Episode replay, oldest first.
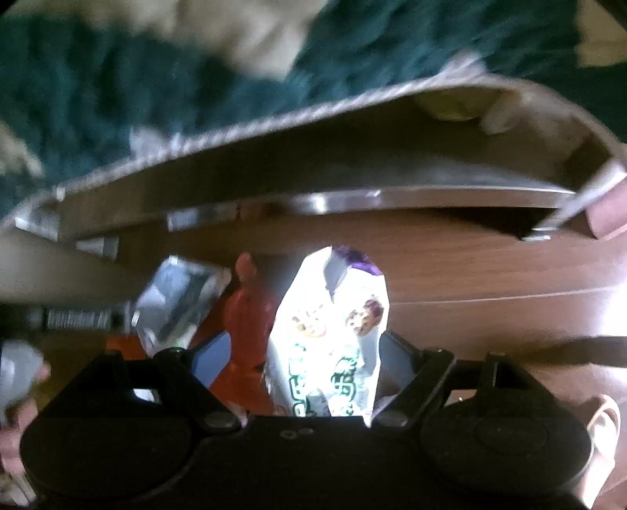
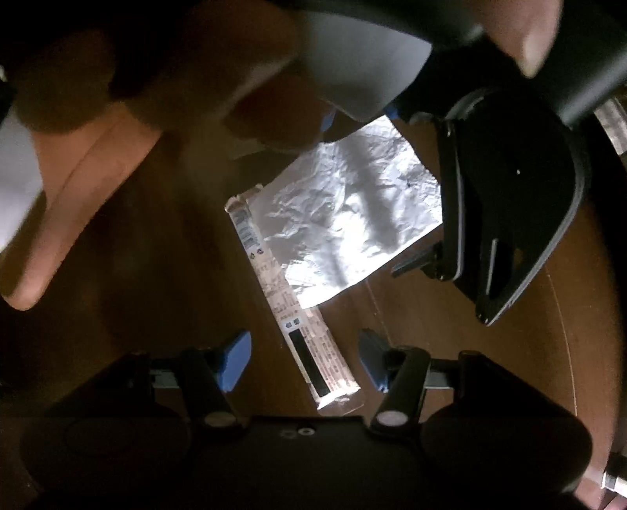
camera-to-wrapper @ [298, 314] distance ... 187 mm
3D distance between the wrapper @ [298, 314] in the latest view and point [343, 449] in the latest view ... 139 mm
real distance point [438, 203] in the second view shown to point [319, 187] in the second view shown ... 87 mm
